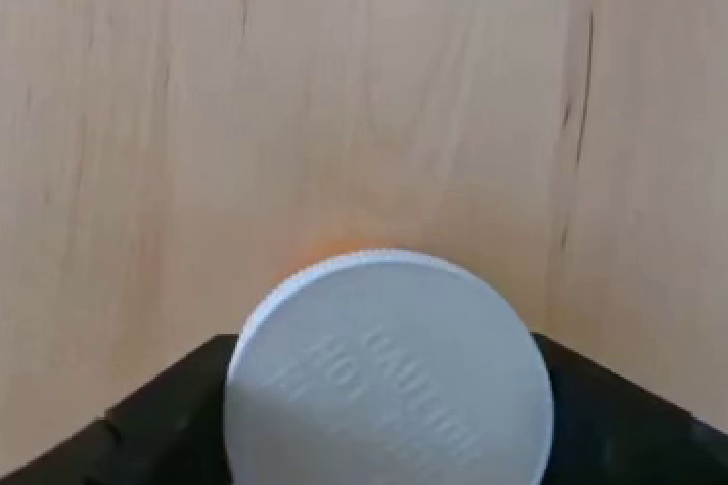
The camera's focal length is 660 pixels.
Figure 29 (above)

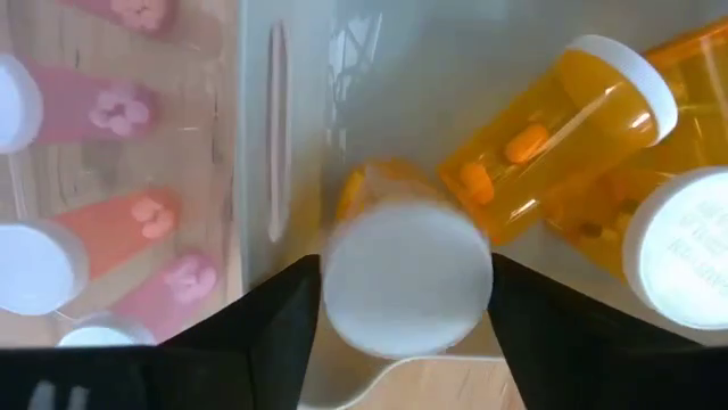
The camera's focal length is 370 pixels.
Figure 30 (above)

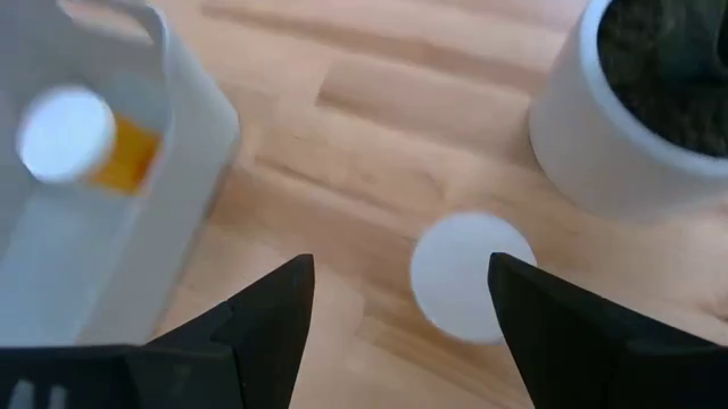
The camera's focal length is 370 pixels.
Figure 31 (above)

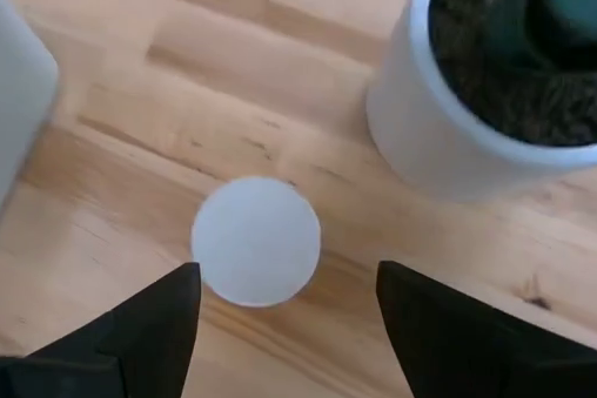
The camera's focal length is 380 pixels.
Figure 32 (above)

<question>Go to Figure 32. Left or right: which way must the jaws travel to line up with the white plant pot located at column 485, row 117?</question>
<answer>Confirmed: right.</answer>
